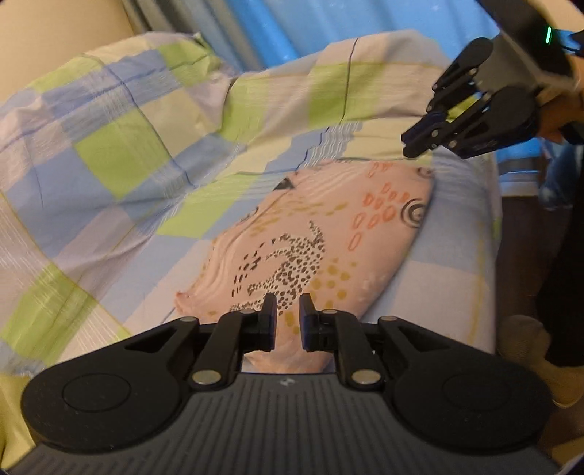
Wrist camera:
The camera sees the point at (463,150) at a depth of 176 millimeters.
The point at (432,205) is at a depth of 259 millimeters.
Between the point at (141,324) and the point at (138,72), the one that lies farther from the camera is the point at (138,72).
From the look of it, the point at (155,381) is 54 millimeters from the camera.
